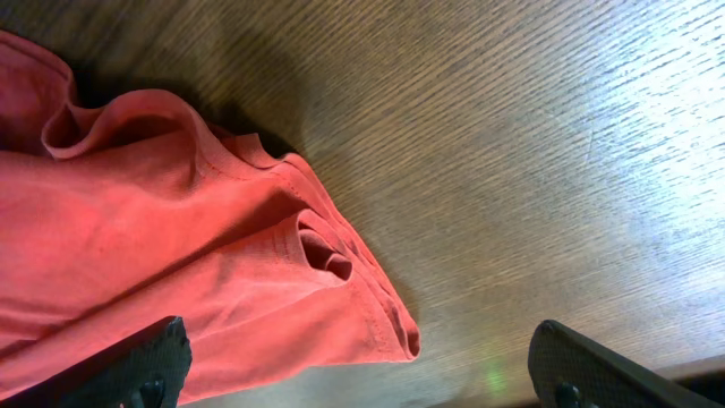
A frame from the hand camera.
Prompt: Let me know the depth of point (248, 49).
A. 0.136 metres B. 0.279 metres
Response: A

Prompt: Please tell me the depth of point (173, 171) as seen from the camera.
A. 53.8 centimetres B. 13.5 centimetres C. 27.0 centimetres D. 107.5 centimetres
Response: B

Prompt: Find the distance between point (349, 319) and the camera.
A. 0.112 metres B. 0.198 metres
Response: B

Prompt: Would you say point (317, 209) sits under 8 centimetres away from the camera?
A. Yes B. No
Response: B

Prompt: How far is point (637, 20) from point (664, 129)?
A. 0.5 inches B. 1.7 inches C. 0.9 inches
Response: B

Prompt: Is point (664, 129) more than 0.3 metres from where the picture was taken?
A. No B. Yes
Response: A

